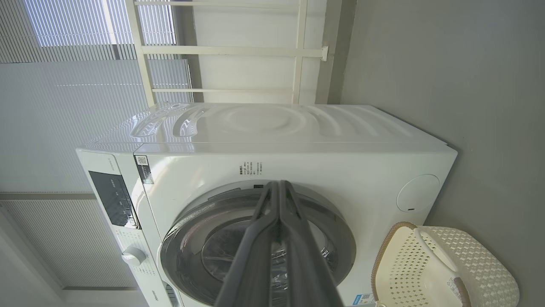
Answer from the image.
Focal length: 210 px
- depth at the surface at [283, 99]: 39.8in
- depth at the surface at [355, 110]: 25.2in
- depth at the surface at [195, 221]: 16.4in
- depth at the surface at [401, 160]: 16.5in
- depth at the surface at [59, 188]: 47.1in
- depth at the surface at [425, 79]: 20.1in
